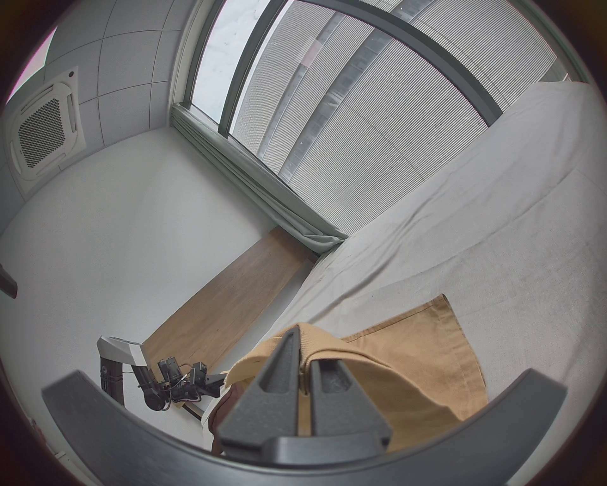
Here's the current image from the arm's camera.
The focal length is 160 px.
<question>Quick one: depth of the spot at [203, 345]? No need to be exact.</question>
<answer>Approx. 75 cm</answer>
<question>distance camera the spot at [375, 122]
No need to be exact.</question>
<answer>Approx. 77 cm</answer>
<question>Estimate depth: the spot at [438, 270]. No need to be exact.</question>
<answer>Approx. 29 cm</answer>
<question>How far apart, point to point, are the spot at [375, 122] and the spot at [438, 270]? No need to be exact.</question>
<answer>Approx. 92 cm</answer>
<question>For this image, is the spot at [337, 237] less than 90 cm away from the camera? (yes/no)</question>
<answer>No</answer>
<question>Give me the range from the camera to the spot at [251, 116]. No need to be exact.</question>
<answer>Approx. 116 cm</answer>
